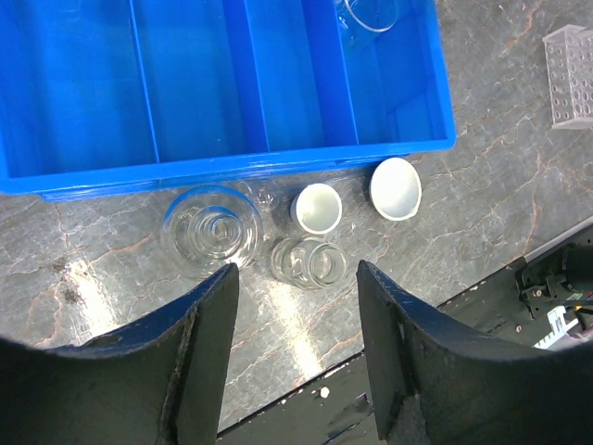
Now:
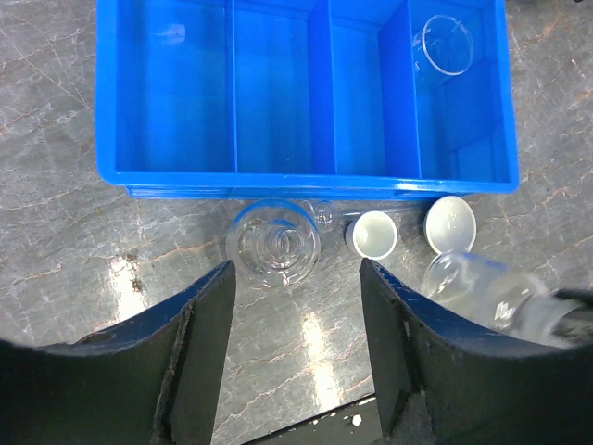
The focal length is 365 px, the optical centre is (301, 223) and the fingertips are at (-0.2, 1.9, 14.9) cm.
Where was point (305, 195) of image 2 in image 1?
[241, 176]
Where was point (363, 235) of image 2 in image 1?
[309, 209]
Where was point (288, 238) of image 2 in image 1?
[225, 224]
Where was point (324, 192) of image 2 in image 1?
[261, 170]
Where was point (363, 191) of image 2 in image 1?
[302, 165]
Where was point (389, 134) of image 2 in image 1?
[323, 101]
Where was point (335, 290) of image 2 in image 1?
[288, 269]
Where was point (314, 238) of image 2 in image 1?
[255, 221]
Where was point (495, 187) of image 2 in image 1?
[433, 145]
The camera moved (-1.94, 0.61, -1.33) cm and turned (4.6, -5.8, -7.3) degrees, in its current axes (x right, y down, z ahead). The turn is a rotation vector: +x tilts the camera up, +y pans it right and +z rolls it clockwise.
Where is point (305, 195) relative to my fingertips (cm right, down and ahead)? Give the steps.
Match in image 1: (241, 176)
Lens distortion: small
With the camera's turn undone = (241, 176) rotated by (-4.6, 5.8, 7.3) degrees = (283, 201)
Disparity in x = 283 − 305 = -22 px
Pixels from centre = 283 − 301 = -18 px
Depth = (focal length × move right − pixels from centre × move ahead) / disparity = (365 × (-1.94) − (-18) × (-1.33)) / (-22) = (-708.1 − 23.94) / (-22) = -732.04 / (-22) = 33.3 cm
Right of the camera = (x − centre x) × depth / focal length = (305 − 301) × 33.3 / 365 = 0.4 cm
Down from the camera = (y − centre y) × depth / focal length = (195 − 223) × 33.3 / 365 = -2.6 cm
From the fingertips = (right, down, depth) − fingertips = (0.4, -2.6, 33.3) − (-0.2, 1.9, 14.9) = (0.6, -4.5, 18.4) cm
Is that point where the fingertips would close? no
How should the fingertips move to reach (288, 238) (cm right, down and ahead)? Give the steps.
Match in image 1: (225, 224)
Lens distortion: small
With the camera's turn undone = (225, 224) rotated by (-4.6, 5.8, 7.3) degrees = (261, 246)
Disparity in x = 261 − 288 = -27 px
Pixels from centre = 261 − 301 = -40 px
Depth = (focal length × move right − pixels from centre × move ahead) / disparity = (365 × (-1.94) − (-40) × (-1.33)) / (-27) = (-708.1 − 53.2) / (-27) = -761.3 / (-27) = 28.2 cm
Right of the camera = (x − centre x) × depth / focal length = (288 − 301) × 28.2 / 365 = -1.0 cm
Down from the camera = (y − centre y) × depth / focal length = (238 − 223) × 28.2 / 365 = 1.2 cm
From the fingertips = (right, down, depth) − fingertips = (-1.0, 1.2, 28.2) − (-0.2, 1.9, 14.9) = (-0.8, -0.7, 13.3) cm
Is that point where the fingertips would close? no
